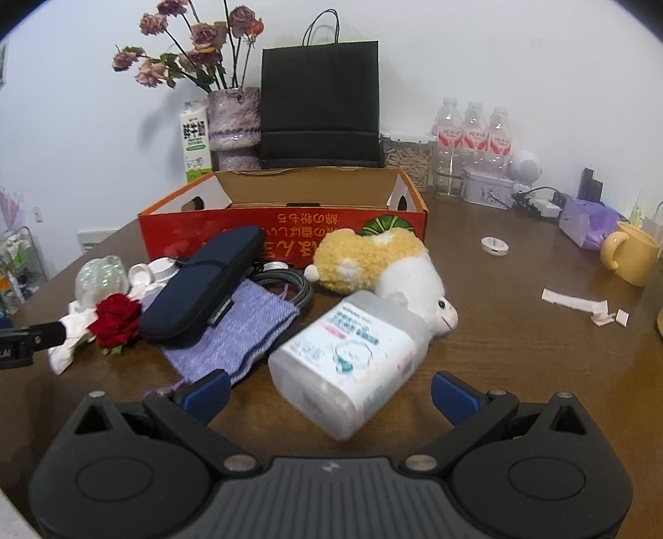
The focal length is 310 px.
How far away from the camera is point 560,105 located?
1.576 feet

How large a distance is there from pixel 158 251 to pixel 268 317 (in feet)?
0.720

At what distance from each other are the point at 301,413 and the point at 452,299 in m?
0.184

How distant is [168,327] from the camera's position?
0.191 meters

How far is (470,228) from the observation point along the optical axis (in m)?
0.443

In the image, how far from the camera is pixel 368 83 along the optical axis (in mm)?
487

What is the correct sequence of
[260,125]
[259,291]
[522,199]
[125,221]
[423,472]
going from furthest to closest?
[125,221], [260,125], [522,199], [259,291], [423,472]

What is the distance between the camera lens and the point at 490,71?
19.35 inches

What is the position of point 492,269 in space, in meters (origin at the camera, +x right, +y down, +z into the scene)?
(0.193, -0.036, 0.334)

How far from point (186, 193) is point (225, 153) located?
28.4 cm

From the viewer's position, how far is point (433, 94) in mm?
562

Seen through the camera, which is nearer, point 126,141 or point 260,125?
point 260,125

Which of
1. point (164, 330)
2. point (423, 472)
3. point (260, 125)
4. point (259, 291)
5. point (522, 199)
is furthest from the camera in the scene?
point (260, 125)

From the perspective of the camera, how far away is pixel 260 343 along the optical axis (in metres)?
0.197

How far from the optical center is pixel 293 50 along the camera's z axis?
479mm

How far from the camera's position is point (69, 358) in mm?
199

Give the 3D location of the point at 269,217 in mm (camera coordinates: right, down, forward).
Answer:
(-62, -81, 294)

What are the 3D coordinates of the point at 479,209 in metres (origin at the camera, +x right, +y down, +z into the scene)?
(0.286, -0.176, 0.533)

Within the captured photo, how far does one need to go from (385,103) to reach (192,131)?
46.6 centimetres

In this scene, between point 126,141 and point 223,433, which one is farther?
point 126,141

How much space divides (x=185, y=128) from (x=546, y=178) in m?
0.910

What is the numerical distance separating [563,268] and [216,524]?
46.6 centimetres

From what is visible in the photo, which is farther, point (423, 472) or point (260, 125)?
point (260, 125)
